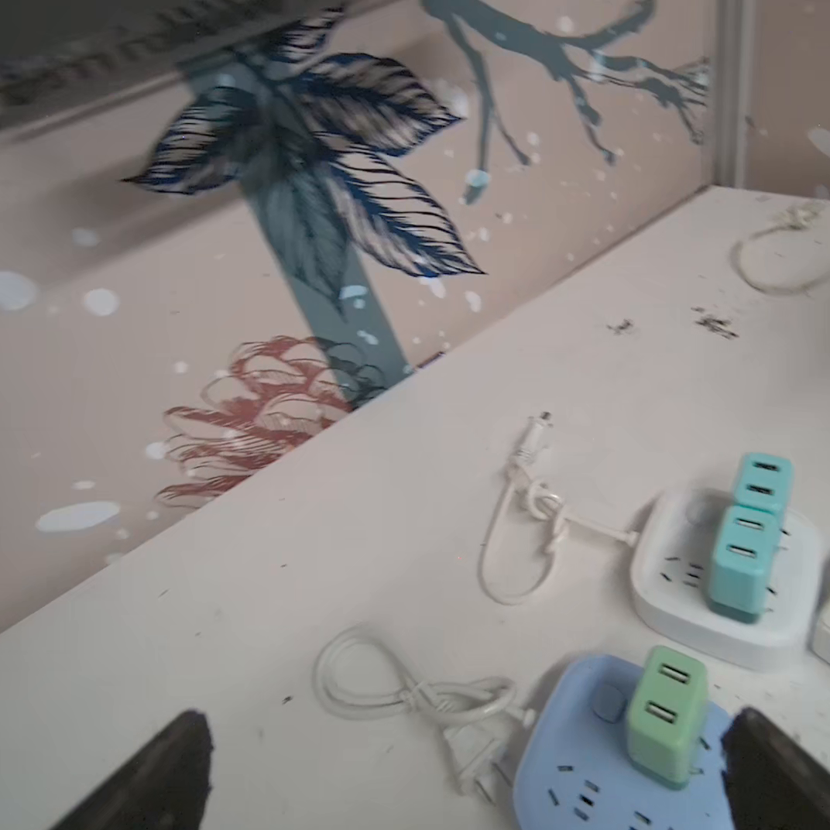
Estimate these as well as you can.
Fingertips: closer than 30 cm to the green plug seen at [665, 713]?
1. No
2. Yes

2

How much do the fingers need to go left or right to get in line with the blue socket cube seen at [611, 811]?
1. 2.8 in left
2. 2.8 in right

2

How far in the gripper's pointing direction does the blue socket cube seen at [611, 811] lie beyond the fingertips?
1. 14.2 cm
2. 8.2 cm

2

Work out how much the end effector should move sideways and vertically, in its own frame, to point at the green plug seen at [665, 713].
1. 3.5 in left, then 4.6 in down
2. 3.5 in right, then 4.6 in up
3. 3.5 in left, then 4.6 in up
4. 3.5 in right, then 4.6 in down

4

